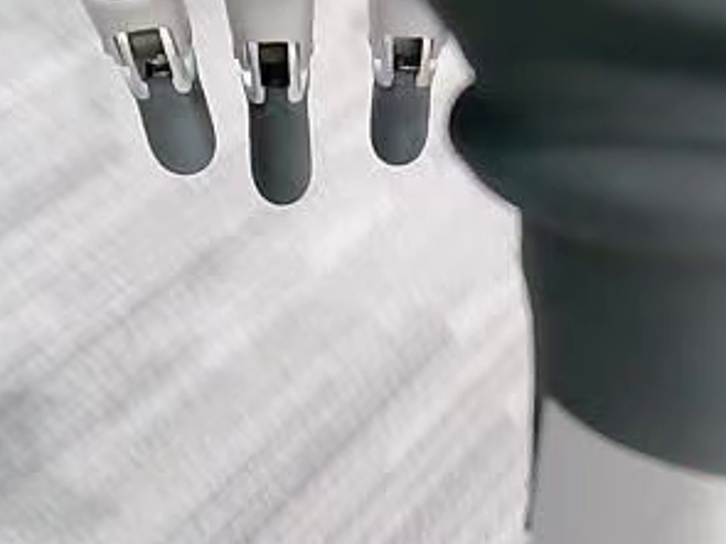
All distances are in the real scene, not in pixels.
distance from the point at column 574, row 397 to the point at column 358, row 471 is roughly 617 mm
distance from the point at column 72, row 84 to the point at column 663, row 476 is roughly 583 mm
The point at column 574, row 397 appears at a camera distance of 69 mm.
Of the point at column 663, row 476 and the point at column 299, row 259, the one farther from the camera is the point at column 299, row 259.
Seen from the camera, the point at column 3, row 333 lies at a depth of 518 mm.
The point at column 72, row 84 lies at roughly 567 mm from the camera.
